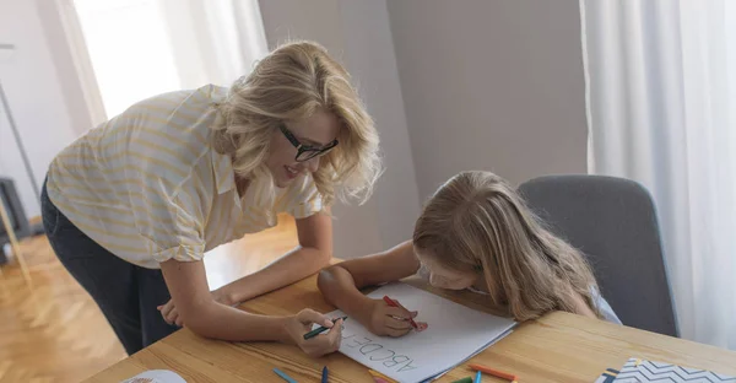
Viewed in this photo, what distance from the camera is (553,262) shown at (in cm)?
103

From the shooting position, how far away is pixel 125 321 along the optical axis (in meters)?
1.47

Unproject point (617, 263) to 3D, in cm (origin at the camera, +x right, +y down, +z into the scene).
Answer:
(51, 15, 119)

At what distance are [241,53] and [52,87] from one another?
2646mm

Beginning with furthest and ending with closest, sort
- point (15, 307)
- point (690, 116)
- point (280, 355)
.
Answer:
1. point (15, 307)
2. point (690, 116)
3. point (280, 355)

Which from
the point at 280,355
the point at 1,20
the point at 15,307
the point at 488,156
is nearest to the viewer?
the point at 280,355

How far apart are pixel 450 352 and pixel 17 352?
2592mm

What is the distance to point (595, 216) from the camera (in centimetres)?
123

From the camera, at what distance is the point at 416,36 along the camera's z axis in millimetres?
2242

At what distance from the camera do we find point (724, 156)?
1535mm

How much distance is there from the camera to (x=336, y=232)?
102 inches

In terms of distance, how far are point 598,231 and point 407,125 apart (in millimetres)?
1283

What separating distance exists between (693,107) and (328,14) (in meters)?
1.28

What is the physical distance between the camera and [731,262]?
160 centimetres

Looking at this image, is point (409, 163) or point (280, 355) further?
point (409, 163)

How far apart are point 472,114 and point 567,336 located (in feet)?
4.55

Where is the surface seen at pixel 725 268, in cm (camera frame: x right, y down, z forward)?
(99, 21, 161)

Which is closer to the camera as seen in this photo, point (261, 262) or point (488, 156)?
point (488, 156)

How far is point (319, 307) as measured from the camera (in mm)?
1161

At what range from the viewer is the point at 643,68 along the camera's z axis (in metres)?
1.60

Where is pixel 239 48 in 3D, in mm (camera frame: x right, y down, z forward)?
(-663, -739, 3016)

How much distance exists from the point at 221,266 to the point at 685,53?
2.61 meters

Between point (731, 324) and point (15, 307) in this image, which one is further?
point (15, 307)
